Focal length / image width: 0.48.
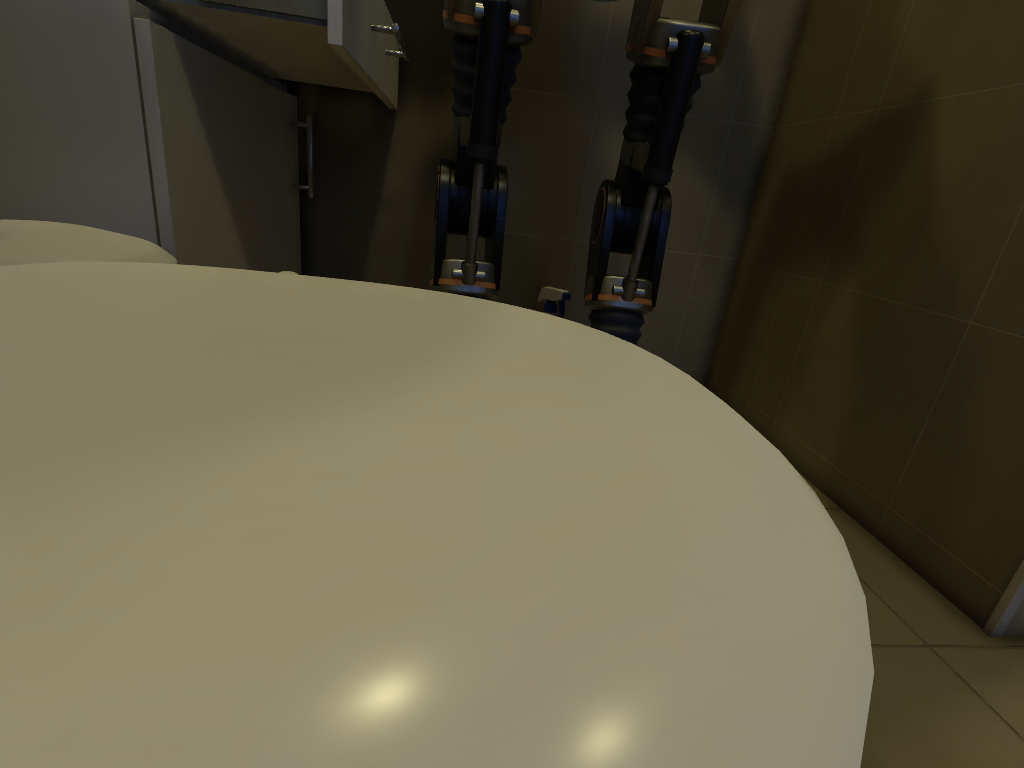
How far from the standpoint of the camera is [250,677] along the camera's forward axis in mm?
70

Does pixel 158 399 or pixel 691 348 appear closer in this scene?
pixel 158 399

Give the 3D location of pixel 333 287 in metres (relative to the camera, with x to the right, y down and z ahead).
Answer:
(-0.106, -0.057, 0.304)

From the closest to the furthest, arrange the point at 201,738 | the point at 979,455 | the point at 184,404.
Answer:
the point at 201,738 → the point at 184,404 → the point at 979,455

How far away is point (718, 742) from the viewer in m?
0.072

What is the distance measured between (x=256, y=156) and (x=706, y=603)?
42.42 inches

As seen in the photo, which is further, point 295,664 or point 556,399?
point 556,399

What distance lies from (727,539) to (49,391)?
0.177m

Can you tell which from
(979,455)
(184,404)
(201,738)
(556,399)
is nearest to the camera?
(201,738)

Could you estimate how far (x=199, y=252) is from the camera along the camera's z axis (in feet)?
2.467

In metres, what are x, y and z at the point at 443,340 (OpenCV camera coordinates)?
(-0.030, -0.019, 0.226)

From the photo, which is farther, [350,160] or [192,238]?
[350,160]

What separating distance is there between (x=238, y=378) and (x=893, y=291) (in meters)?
1.040

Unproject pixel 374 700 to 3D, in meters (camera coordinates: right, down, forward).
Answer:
(-0.019, 0.043, 0.070)

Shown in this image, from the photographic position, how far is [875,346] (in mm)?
904

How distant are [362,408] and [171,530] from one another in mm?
63

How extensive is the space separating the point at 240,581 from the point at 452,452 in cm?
5.9

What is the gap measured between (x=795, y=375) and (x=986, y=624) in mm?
540

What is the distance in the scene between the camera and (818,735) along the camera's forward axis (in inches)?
3.01

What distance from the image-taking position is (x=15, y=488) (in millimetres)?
100

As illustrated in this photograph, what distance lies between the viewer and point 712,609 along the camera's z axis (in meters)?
0.095

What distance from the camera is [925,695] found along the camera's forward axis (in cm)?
58.2

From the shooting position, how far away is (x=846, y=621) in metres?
0.100
